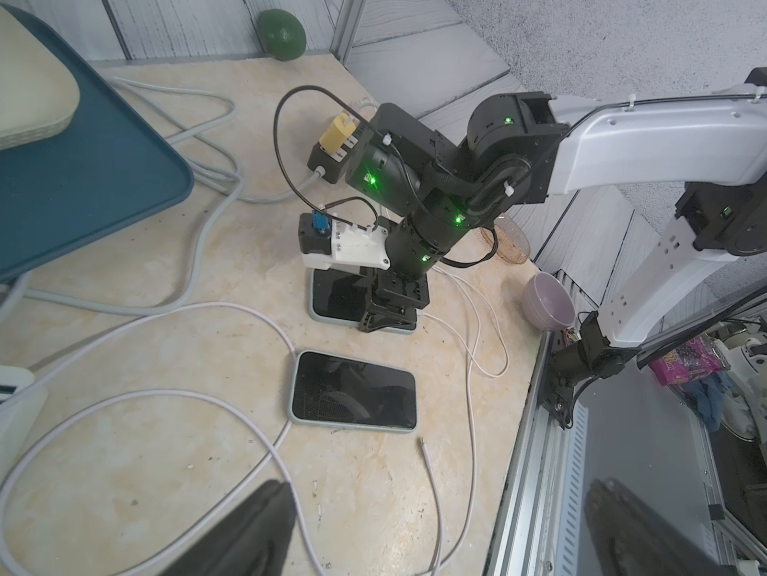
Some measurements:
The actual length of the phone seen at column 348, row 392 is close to 145 mm.
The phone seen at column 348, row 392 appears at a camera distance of 355 mm.
